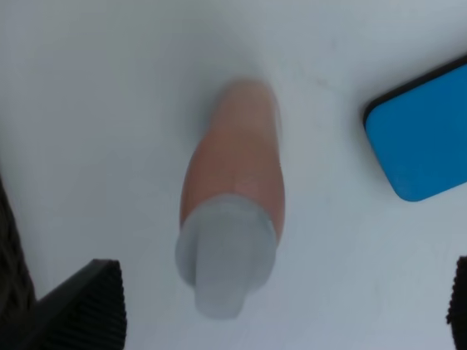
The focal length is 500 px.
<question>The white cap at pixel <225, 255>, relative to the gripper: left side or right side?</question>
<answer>left</answer>
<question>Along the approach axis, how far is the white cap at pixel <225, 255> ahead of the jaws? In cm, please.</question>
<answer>1.1 centimeters</answer>
